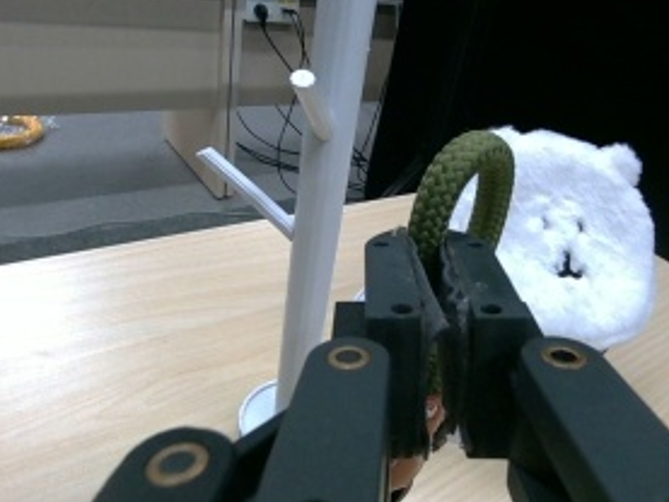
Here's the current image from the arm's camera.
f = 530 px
For this image, is the camera closer to pixel (x=165, y=27) or not, when compared with the white peg stand at (x=322, y=165)?
no
How far from the camera would you say pixel (x=80, y=34) is? Measure in feet. Round it.
4 ft
Along the viewing direction, how far away is pixel (x=269, y=372)? Measure in feet. Round it.
1 ft
Work out whether pixel (x=150, y=80) or pixel (x=551, y=141) is the more distant one.
pixel (x=150, y=80)
Estimate how far from the lens pixel (x=22, y=92) is. Measure in feet. Round it.
4 ft
Depth reading at pixel (x=486, y=18)? Measure in feet. Round it.
4 ft
